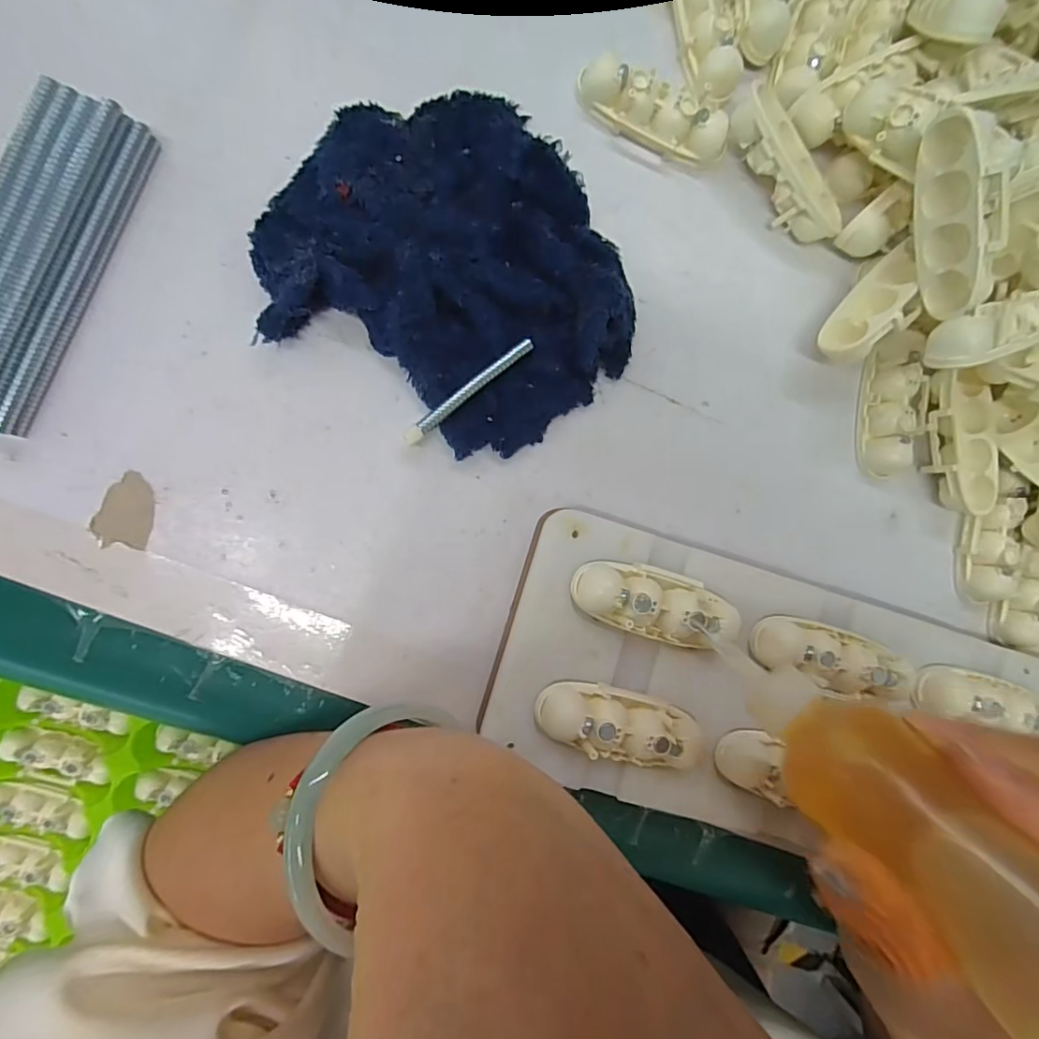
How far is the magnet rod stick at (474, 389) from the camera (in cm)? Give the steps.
Edges: (407, 441), (531, 340)
True size ≈ 6.0 cm
Apparent size = √((531 − 407)² + (441 − 340)²) = 160 px
Focal length ≈ 550 px
Distance from the camera = focal length × true size ÷ apparent size = 550 × 6.0 ÷ 160 = 20.6 cm
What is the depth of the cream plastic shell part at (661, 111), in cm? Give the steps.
Edges: (579, 76), (724, 148)
True size ≈ 6.4 cm
Apparent size = √((724 − 579)² + (148 − 76)²) = 162 px
Distance from the camera = focal length × true size ÷ apparent size = 550 × 6.4 ÷ 162 = 21.7 cm
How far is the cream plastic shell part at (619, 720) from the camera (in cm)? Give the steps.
Edges: (534, 709), (703, 745)
True size ≈ 6.2 cm
Apparent size = √((703 − 534)² + (745 − 709)²) = 173 px
Distance from the camera = focal length × true size ÷ apparent size = 550 × 6.2 ÷ 173 = 19.7 cm
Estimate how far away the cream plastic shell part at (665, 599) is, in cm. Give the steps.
Edges: (571, 578), (740, 630)
True size ≈ 6.4 cm
Apparent size = √((740 − 571)² + (630 − 578)²) = 177 px
Distance from the camera = focal length × true size ÷ apparent size = 550 × 6.4 ÷ 177 = 19.9 cm
